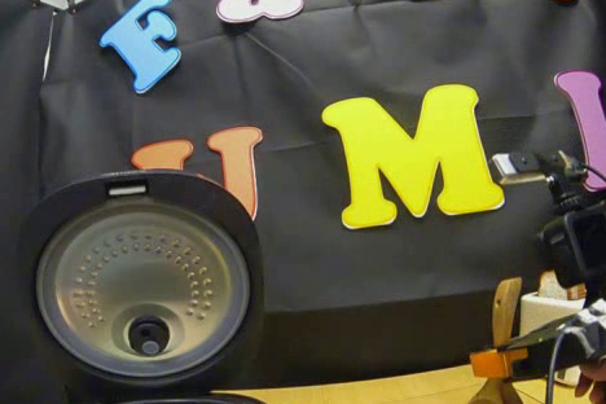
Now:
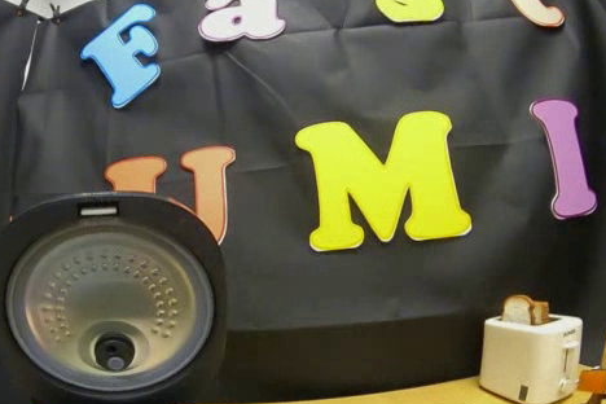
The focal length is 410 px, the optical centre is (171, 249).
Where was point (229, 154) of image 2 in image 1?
[256, 134]
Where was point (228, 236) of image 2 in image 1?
[260, 216]
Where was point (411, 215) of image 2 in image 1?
[443, 190]
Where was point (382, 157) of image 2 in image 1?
[411, 131]
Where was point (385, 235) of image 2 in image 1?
[418, 210]
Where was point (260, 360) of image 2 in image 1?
[299, 341]
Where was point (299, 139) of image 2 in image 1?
[326, 116]
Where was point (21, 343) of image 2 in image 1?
[53, 331]
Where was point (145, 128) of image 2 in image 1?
[170, 112]
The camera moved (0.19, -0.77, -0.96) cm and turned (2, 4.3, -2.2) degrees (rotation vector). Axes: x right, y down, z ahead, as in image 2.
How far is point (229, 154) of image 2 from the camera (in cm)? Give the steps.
In image 1: (256, 134)
Lens distortion: too large to triangulate
Depth ≈ 83.5 cm
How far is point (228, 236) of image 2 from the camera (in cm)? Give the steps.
In image 1: (260, 216)
Lens distortion: small
Corrected for the turn = (260, 216) rotated by (-2, -4.3, 2.2) degrees = (229, 234)
Disparity in y = 234 - 236 = -2 px, too small to triangulate
Depth ≈ 81.2 cm
